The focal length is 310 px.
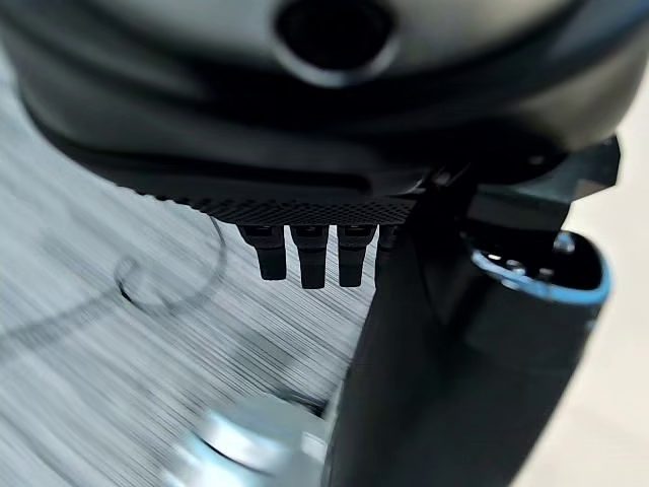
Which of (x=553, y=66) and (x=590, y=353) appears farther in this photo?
(x=590, y=353)

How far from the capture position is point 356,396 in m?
0.08

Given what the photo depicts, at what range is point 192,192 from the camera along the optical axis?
71 millimetres

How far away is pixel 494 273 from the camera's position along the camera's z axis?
0.149 feet

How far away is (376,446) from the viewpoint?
7.0 centimetres

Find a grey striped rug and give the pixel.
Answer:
(113,336)

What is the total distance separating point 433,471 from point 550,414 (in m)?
0.03

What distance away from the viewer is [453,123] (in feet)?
0.16

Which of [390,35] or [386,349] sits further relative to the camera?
[386,349]

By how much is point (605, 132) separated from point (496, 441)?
67 mm

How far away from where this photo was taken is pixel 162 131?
0.05m

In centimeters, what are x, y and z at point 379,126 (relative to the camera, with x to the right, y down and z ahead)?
(0.7, -2.1, 5.0)

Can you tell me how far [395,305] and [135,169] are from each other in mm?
58

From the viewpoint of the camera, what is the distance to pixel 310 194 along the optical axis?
0.237ft

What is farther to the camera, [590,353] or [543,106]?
[590,353]

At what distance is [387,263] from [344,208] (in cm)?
2.1

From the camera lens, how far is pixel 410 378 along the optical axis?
0.06 meters

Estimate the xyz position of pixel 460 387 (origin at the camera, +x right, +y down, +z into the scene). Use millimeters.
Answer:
(22, 23, 54)
